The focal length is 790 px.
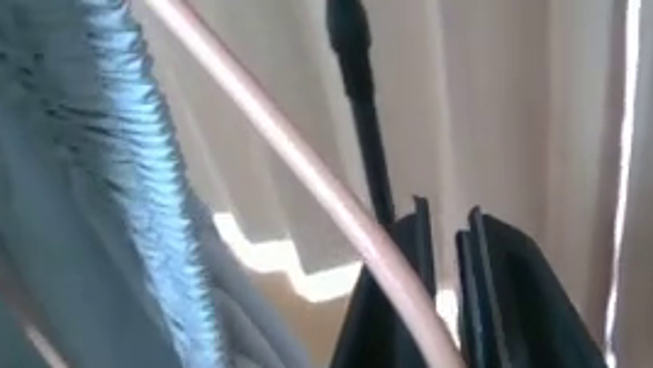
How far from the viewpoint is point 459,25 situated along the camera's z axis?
89.0 centimetres

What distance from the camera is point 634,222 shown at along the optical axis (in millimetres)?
930

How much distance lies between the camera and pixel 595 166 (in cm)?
90.4

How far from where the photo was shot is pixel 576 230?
0.99 m

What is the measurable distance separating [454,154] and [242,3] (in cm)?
34.6

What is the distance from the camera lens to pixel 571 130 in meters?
0.89

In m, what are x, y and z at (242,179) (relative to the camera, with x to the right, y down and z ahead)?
(-0.141, -0.005, 1.424)

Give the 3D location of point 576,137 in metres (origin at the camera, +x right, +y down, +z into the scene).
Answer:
(0.287, -0.052, 0.895)

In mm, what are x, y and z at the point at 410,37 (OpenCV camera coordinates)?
(101, -167, 939)

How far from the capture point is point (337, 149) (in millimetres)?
1191

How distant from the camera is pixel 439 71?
947mm

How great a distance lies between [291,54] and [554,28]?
396 mm

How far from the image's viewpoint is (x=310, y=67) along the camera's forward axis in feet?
3.59

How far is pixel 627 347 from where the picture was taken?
3.586 feet
